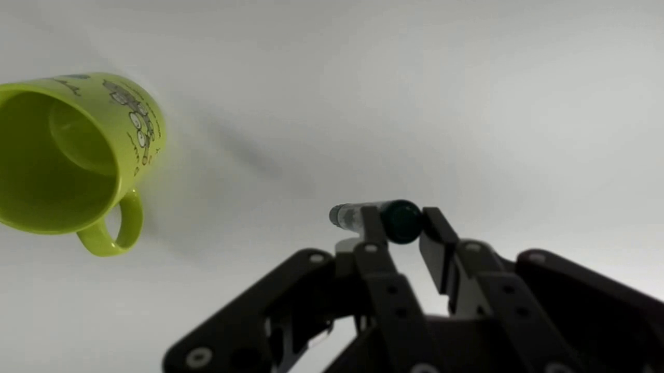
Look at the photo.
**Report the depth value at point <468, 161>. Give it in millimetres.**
342 millimetres

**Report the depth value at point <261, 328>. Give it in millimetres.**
90 millimetres

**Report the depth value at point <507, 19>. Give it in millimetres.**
302 millimetres

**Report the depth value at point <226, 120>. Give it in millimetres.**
302 millimetres

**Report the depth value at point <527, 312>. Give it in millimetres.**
89 millimetres

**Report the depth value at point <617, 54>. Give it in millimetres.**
324 millimetres

